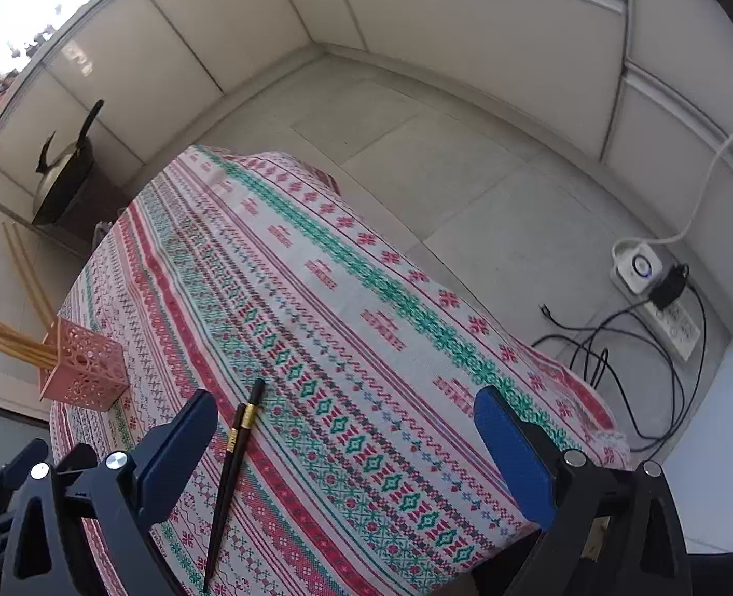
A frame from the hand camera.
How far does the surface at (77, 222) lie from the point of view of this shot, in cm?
about 67.4 centimeters

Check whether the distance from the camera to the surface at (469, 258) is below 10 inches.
no

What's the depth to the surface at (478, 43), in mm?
about 441 millimeters

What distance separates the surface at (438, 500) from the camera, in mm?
about 168 millimeters

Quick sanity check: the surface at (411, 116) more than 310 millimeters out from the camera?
yes

